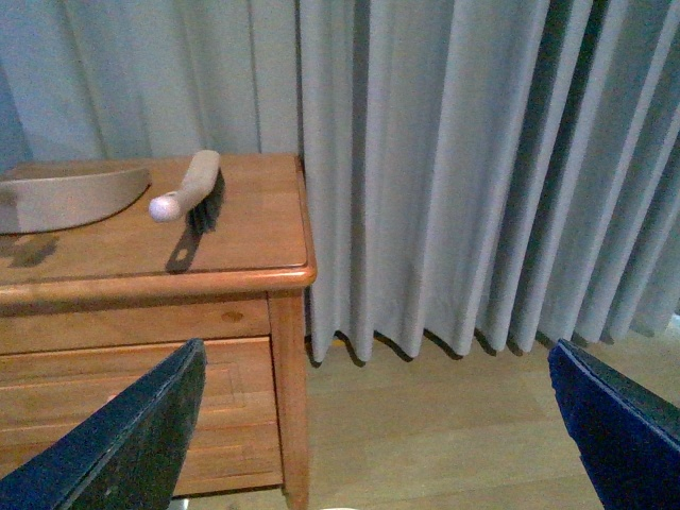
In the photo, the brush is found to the left of the gripper.
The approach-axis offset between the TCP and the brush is 32.8cm.
